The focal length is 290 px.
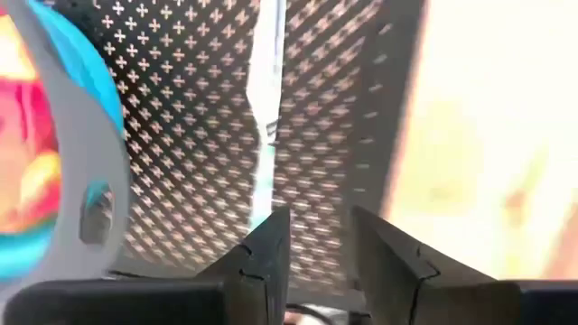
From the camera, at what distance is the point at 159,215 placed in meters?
0.207

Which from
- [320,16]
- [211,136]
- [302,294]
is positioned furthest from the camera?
[302,294]

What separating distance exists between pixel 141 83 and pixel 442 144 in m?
0.278

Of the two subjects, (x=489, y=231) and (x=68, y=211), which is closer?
(x=68, y=211)

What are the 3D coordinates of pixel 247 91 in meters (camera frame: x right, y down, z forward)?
(-0.026, -0.044, 0.174)

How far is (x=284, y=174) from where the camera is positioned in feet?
0.613

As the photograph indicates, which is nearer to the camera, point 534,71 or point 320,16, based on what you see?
point 320,16

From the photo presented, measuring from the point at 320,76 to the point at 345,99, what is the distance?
0.065ft

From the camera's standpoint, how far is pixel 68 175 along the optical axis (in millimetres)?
114

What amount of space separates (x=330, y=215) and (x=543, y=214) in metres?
0.269

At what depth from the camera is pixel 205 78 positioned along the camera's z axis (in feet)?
0.576

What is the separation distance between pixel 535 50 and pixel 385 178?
21.8 cm

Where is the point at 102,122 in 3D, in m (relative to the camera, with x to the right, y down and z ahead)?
(-0.069, -0.016, 0.105)

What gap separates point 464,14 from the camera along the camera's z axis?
0.866ft

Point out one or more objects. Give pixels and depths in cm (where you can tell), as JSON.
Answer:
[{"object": "black mesh shelf", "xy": [181, 135]}, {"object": "knife", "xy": [264, 100], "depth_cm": 17.5}]

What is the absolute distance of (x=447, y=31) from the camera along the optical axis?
0.270 m

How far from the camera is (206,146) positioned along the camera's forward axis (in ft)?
0.616

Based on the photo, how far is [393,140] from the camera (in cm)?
17.2
